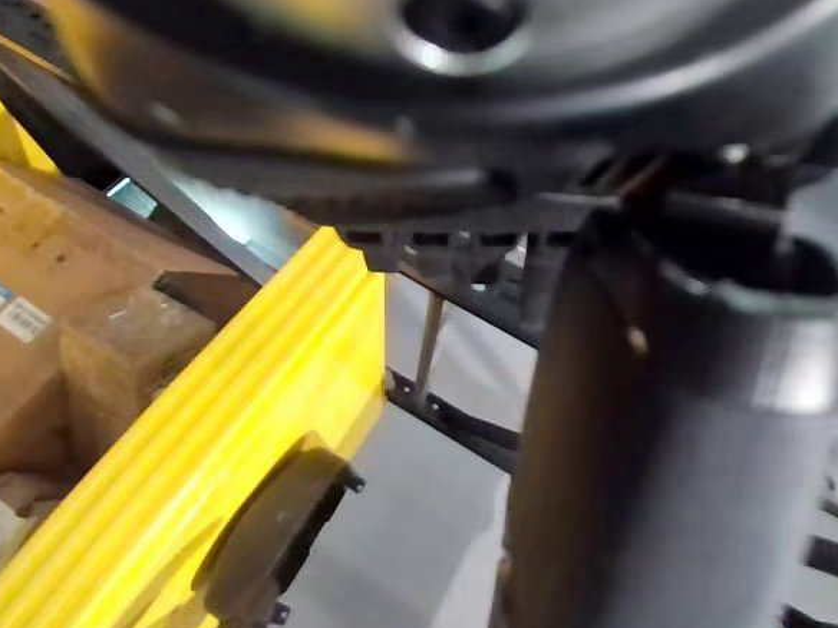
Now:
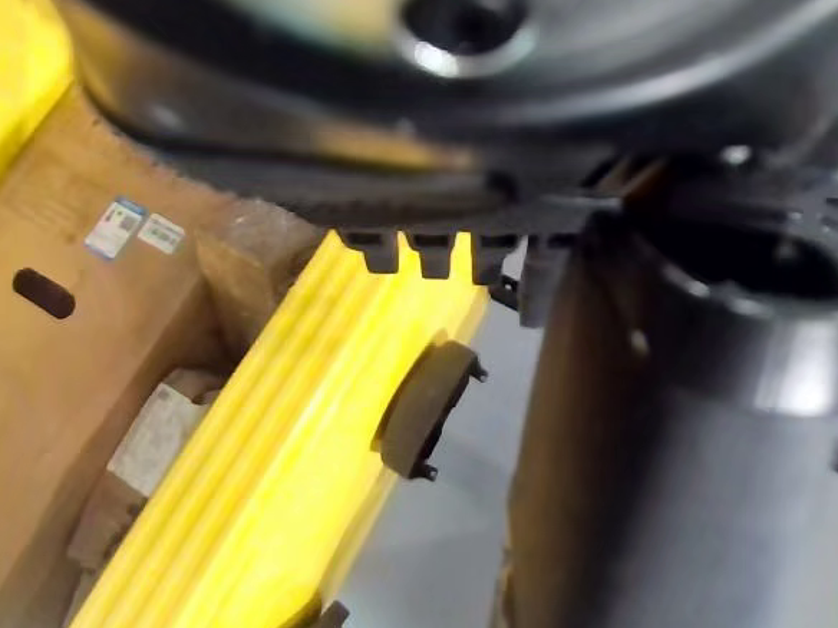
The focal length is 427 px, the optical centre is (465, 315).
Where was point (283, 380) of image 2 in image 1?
[116, 509]
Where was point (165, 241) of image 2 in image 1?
[26, 328]
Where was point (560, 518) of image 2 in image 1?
on the gripper
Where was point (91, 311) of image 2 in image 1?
out of view
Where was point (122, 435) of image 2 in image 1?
out of view
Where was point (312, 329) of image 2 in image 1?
[160, 453]
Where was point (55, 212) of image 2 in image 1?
out of view
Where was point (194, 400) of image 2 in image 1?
[19, 512]
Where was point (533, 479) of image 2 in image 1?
on the gripper
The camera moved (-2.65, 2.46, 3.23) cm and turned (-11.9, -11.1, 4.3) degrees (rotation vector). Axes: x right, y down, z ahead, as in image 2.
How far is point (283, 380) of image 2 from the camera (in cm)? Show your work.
Match in image 1: (116, 509)
Lens distortion: small
Corrected for the turn = (116, 509) rotated by (11.9, 11.1, -4.3) degrees = (263, 412)
Parallax in y = 412 − 380 = 32 px
Pixels from centre = 412 − 315 = 97 px
Depth = (focal length × move down − pixels from centre × move ahead) ÷ parallax = (427 × 2.46 − 97 × 3.23) ÷ 32 = (1050.42 − 313.31) ÷ 32 = 737.11 ÷ 32 = 23.0 cm
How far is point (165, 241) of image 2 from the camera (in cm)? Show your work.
Match in image 1: (26, 328)
Lens distortion: small
Corrected for the turn = (26, 328) rotated by (11.9, 11.1, -4.3) degrees = (166, 269)
Parallax in y = 269 − 241 = 28 px
Pixels from centre = 269 − 315 = -46 px
Depth = (focal length × move down − pixels from centre × move ahead) ÷ parallax = (427 × 2.46 − (-46) × 3.23) ÷ 28 = (1050.42 − (-148.58)) ÷ 28 = 1199 ÷ 28 = 42.8 cm
